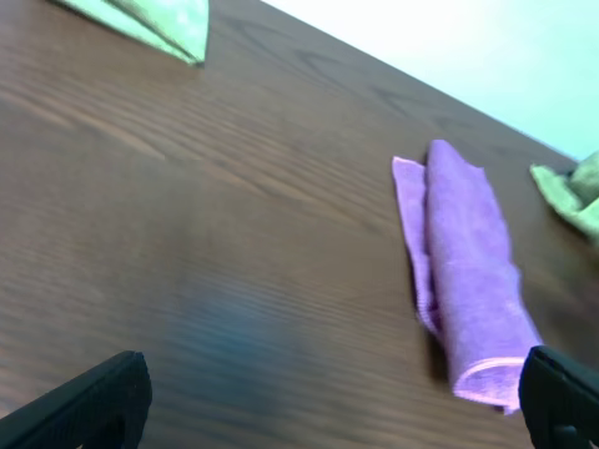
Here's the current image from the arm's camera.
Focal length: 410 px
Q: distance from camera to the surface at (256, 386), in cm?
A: Its depth is about 22 cm.
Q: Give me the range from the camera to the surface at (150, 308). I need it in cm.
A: Depth: 23 cm.
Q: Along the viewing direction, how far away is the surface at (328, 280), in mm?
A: Roughly 291 mm from the viewpoint.
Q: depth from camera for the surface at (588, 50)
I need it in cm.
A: About 59 cm.
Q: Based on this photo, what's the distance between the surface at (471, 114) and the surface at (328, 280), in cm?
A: I get 46 cm.
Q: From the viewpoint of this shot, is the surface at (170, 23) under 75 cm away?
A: yes
